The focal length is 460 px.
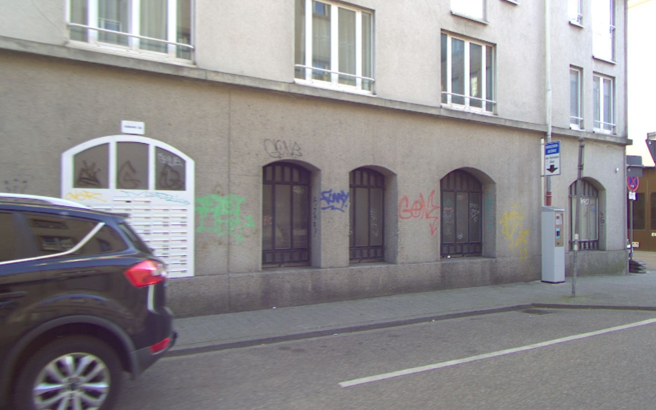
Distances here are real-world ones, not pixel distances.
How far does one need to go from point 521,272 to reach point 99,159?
918 centimetres

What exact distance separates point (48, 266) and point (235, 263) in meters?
3.91

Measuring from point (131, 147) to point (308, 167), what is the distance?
2.97 meters

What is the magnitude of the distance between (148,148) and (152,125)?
1.10 ft

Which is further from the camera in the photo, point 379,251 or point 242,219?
point 379,251

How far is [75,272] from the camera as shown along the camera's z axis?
11.1 ft

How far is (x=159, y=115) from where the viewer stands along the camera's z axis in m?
6.53

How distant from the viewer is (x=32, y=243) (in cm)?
328

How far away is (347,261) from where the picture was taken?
339 inches

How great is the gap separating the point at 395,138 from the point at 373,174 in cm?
82

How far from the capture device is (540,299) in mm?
8583

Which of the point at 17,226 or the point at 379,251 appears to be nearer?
the point at 17,226

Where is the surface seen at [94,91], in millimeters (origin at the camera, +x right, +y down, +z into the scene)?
(-3187, -1489, 6134)

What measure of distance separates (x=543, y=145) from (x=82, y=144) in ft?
31.1

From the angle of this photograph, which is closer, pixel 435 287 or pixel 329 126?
pixel 329 126

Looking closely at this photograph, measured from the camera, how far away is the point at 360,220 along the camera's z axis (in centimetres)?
1013

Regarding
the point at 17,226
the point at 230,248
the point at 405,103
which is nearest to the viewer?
the point at 17,226

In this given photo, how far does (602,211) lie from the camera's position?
12.7m

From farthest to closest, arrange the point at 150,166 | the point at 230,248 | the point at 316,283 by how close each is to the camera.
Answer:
the point at 316,283 > the point at 230,248 > the point at 150,166

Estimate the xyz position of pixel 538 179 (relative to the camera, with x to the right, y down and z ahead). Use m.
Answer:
(4.86, -0.56, 10.74)

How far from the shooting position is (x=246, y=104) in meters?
7.27

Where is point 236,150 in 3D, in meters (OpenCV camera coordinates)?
(-1.46, -0.83, 7.18)

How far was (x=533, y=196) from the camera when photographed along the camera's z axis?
11.1 m
